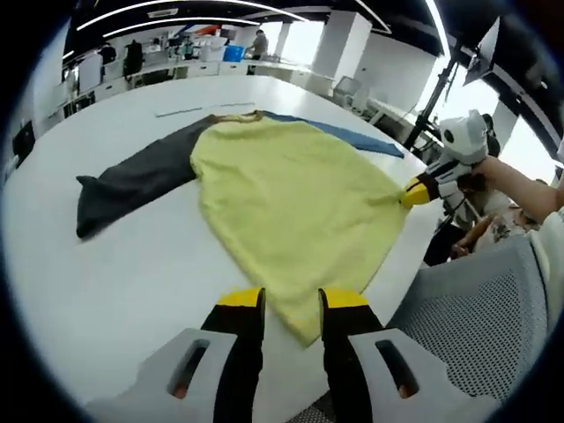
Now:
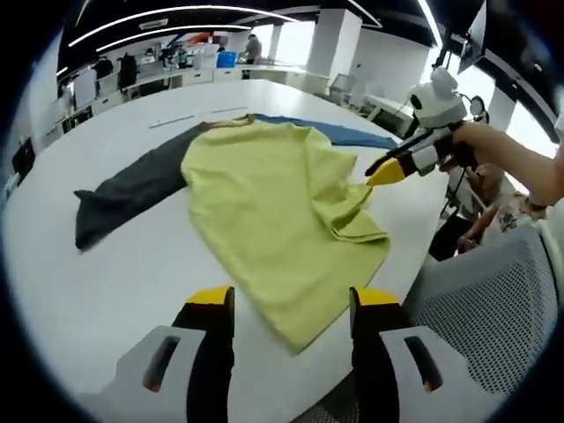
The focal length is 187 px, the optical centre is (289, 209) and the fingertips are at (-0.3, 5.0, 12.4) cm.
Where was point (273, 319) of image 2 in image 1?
[284, 313]
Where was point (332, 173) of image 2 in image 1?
[343, 176]
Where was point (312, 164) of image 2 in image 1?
[323, 165]
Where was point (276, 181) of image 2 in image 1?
[287, 180]
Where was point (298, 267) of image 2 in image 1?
[309, 264]
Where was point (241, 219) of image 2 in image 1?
[252, 215]
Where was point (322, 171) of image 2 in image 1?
[334, 173]
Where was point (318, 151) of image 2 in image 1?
[330, 153]
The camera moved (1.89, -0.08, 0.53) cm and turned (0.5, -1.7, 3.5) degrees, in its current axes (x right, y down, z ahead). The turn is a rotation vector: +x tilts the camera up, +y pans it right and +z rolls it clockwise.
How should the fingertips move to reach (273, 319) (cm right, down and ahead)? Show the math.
Same point in image 1: (284, 313)
Lens distortion: too large to triangulate
Estimated depth: about 13.2 cm
Right of the camera: about -1.3 cm
Down from the camera: about 8.9 cm
Offset = (right, down, depth) - fingertips = (-1.3, 8.9, 13.2) - (-0.3, 5.0, 12.4) = (-1.0, 3.9, 0.8) cm
Between the fingers? no
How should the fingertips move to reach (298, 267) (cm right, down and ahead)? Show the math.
Same point in image 1: (309, 264)
Lens distortion: small
Without the rotation = (309, 264) rotated by (-0.5, 1.7, -3.5) degrees = (318, 264)
Shift in x = 318 - 298 = 20 px
Pixels from centre = 318 - 289 = 29 px
Depth = (focal length * move right - pixels from centre * move ahead) / shift = (187 * 1.89 - 29 * 0.53) / 20 = (353.43 - 15.37) / 20 = 338.06 / 20 = 16.9 cm
Right of the camera: about 0.8 cm
Down from the camera: about 5.4 cm
Offset = (right, down, depth) - fingertips = (0.8, 5.4, 16.9) - (-0.3, 5.0, 12.4) = (1.1, 0.4, 4.5) cm
Between the fingers? no
